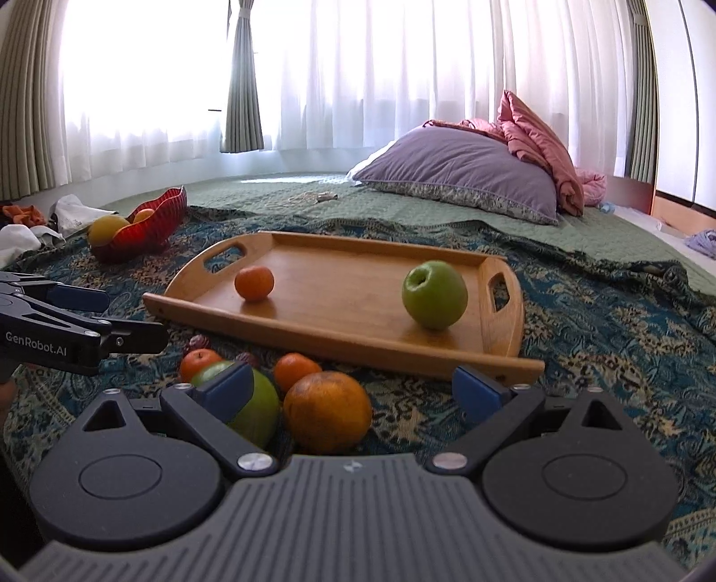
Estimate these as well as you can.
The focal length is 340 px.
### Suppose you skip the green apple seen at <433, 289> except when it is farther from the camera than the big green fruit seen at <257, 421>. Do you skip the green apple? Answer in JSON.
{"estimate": "no"}

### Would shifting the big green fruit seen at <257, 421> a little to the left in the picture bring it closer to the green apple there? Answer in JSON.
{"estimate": "no"}

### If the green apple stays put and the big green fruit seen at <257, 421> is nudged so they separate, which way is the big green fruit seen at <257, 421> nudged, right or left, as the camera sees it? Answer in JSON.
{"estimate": "left"}

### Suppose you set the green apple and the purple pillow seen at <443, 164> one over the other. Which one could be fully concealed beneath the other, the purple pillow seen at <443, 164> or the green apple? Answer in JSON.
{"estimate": "the green apple"}

